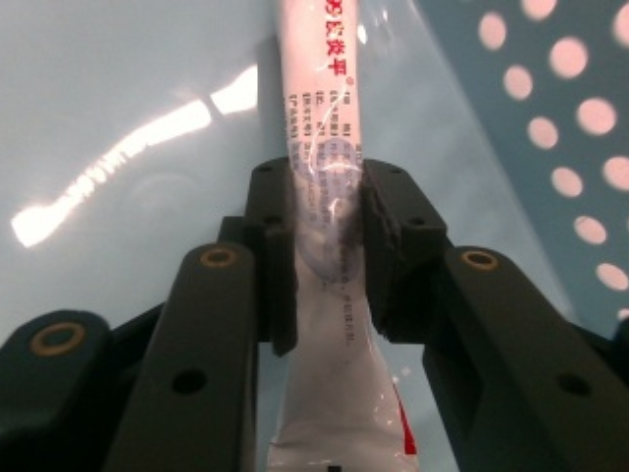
closer one? pixel (x=246, y=309) / pixel (x=333, y=150)
Format: JSON
=> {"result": "pixel (x=246, y=309)"}
closer one? pixel (x=14, y=236) / pixel (x=48, y=333)
Format: JSON
=> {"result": "pixel (x=48, y=333)"}
closer one? pixel (x=205, y=360) / pixel (x=337, y=333)
Format: JSON
=> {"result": "pixel (x=205, y=360)"}
If I'm looking through this camera, how far away is pixel (x=99, y=280) in cm? Roughly is fine. Format: JSON
=> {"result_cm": 11}
